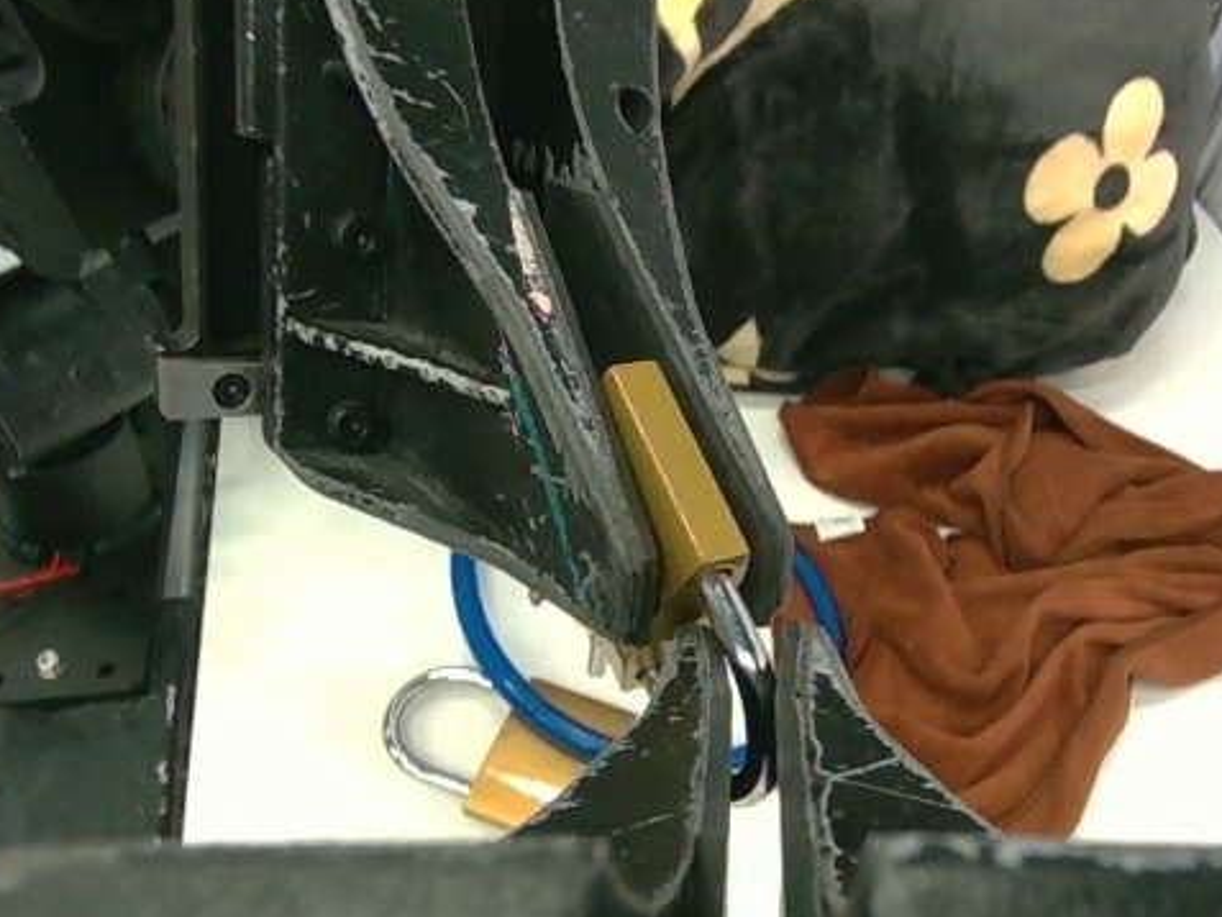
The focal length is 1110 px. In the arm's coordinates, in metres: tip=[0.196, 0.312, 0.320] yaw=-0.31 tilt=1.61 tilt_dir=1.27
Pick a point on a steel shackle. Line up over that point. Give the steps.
Steel shackle: at (744, 631)
Going straight down, the gripper lands at: (759, 643)
Gap right in the image ≈ -0.004 m
Gap up in the image ≈ -0.008 m
Image right, in the arm's axes = (cos(yaw), sin(yaw)) = (cos(-0.31), sin(-0.31)) = (0.952, -0.305)
Image up, in the arm's axes = (-sin(yaw), cos(yaw)) = (0.305, 0.952)
Move = gap right · image right + gap up · image up = -0.004 · (0.952, -0.305) + (-0.008) · (0.305, 0.952) = (-0.006, -0.006) m
Target = tip + move = (0.196, 0.312) + (-0.006, -0.006) = (0.190, 0.306) m
Distance to move = √((-0.006)² + (-0.006)²) = 0.008 m
Lined up already (within 0.02 m)? 0.008 < 0.02, so yes
